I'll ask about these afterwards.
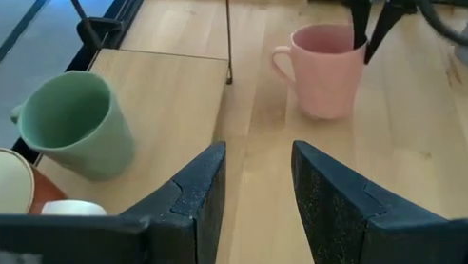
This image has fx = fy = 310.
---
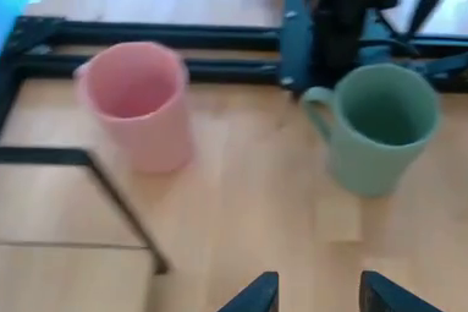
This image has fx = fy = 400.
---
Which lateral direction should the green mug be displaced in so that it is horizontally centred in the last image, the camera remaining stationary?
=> left
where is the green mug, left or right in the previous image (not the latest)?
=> left
